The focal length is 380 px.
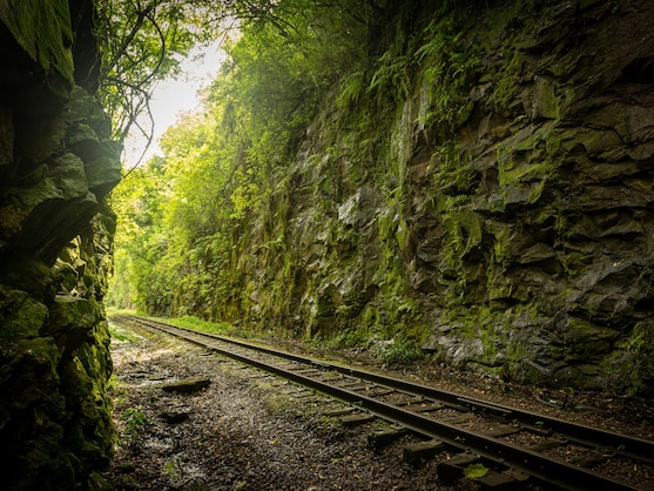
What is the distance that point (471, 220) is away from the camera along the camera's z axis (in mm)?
8567

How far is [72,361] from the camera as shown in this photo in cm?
390

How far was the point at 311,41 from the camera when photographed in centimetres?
1432

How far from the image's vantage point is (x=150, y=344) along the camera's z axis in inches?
549

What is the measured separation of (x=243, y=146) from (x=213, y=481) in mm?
19831

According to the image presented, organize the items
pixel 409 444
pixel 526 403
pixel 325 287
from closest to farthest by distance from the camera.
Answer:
pixel 409 444
pixel 526 403
pixel 325 287

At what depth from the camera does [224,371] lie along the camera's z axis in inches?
343

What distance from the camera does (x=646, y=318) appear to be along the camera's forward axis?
5.74 metres

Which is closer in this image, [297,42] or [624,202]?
[624,202]

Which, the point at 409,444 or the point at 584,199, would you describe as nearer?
the point at 409,444

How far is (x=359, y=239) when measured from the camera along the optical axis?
12.3 meters

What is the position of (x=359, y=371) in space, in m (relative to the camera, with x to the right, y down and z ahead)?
(0.68, 2.60, 7.89)

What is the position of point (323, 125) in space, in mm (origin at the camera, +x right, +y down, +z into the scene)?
(-130, -4943, 15812)

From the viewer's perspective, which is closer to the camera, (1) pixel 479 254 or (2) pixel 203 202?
(1) pixel 479 254

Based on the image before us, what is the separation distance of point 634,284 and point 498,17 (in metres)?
6.50

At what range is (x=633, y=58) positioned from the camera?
20.8ft

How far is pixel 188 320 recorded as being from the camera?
76.9ft

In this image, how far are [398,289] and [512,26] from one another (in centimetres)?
671

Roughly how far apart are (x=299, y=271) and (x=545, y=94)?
10255 mm

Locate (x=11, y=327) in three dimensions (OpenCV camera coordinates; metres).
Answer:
(-2.44, 0.63, 3.02)

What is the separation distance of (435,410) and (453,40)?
851 cm

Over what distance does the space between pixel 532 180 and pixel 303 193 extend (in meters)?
10.2

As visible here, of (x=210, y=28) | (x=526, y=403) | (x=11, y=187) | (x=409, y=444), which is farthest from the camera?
(x=210, y=28)
